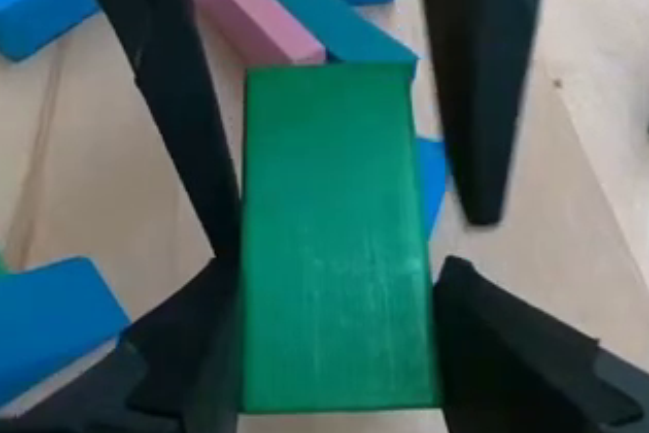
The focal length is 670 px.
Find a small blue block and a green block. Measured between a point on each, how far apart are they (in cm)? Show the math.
Small blue block: pixel (44, 1), depth ~ 25.6 cm
Green block: pixel (336, 277), depth ~ 10.1 cm
Gap in the image plane ~ 12.9 cm
Depth gap = 25.6 - 10.1 = 15.5 cm
Straight-line distance = sqrt(gap in the image plane**2 + depth gap**2) = sqrt(12.9**2 + 15.5**2) = 20.2 cm
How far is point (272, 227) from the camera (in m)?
0.105
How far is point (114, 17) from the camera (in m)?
0.103
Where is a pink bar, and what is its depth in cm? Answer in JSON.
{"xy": [268, 36], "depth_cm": 23.4}
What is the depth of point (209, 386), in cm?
7.0
